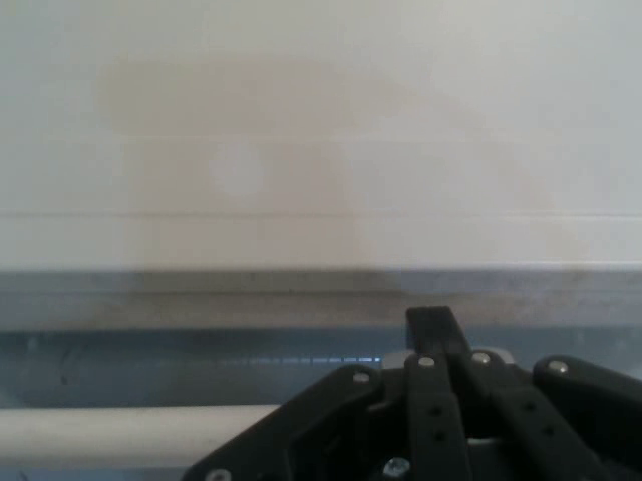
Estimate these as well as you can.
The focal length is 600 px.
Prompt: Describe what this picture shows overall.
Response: A black gripper with visible screws reaches in from the bottom right. Behind it is a pale, smooth surface with faint reflections, edged by a grey strip. Below that is a bluish-grey area with a cream-coloured rod or tube at the lower left.

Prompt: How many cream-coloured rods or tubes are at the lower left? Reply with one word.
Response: One

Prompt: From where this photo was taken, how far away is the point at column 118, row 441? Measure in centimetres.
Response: Close to 18.3 centimetres.

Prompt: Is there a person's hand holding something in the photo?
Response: No, there isn't.

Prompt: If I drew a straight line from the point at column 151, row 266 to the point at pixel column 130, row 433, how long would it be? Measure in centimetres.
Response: It comes to 5.1 centimetres.

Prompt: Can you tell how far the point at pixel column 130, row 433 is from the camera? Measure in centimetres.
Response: 18.4 centimetres or so.

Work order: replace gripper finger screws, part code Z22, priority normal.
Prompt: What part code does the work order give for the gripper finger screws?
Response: The part code is Z22.

